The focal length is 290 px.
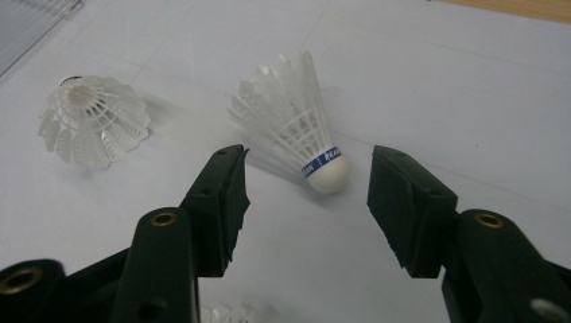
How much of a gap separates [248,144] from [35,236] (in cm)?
15.3

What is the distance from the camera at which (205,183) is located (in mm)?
80

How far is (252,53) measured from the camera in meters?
0.242

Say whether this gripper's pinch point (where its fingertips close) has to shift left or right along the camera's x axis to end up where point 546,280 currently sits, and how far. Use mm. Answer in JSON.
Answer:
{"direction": "right", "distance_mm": 38}

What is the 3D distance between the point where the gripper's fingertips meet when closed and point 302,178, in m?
0.078

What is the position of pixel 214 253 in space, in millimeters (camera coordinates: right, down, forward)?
(-18, 23, 74)

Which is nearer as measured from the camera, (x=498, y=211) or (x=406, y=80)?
(x=498, y=211)

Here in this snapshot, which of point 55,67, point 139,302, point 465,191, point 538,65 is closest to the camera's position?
point 139,302

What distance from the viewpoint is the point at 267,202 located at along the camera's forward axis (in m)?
0.186

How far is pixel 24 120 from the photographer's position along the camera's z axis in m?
0.237

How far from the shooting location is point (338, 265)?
165 mm

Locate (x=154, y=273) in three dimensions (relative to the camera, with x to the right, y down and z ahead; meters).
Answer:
(-0.025, 0.021, 0.055)

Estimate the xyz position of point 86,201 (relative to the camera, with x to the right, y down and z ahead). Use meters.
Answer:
(-0.136, 0.027, 0.200)

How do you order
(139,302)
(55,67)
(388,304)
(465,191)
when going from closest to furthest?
(139,302), (388,304), (465,191), (55,67)

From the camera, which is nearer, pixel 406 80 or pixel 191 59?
pixel 406 80

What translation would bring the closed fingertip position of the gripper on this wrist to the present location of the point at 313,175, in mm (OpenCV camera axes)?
(7, 2, 55)

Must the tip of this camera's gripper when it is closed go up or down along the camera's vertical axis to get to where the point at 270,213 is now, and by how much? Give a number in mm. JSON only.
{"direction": "down", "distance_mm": 26}

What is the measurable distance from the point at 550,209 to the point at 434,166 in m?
0.065

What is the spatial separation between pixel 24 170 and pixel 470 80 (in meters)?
0.333

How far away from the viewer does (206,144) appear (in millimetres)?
209

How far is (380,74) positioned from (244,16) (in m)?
0.133

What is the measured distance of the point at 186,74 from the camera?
0.240 meters

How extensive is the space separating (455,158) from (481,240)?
0.141 m

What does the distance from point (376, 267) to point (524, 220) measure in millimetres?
89

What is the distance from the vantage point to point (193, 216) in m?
0.074

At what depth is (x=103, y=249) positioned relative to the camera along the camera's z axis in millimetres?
184

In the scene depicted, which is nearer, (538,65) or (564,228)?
(564,228)
